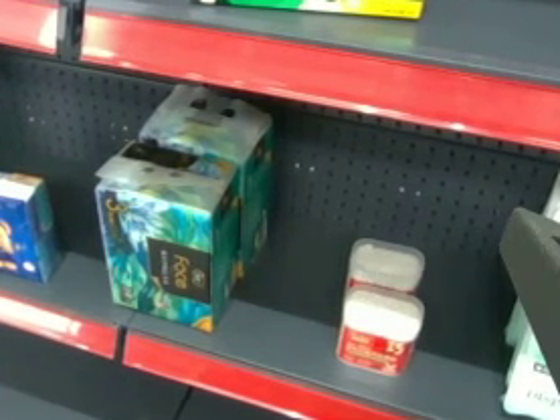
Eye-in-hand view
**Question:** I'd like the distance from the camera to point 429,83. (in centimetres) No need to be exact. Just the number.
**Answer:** 48

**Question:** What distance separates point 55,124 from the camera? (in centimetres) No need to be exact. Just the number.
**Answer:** 93

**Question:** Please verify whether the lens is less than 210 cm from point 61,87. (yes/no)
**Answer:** yes

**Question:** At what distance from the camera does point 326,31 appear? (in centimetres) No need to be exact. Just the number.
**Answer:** 50

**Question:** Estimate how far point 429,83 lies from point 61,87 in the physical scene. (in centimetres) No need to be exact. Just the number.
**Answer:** 58

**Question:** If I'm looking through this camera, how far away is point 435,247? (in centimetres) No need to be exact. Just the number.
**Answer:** 88

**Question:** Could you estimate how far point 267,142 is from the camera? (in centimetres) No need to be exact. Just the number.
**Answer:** 78

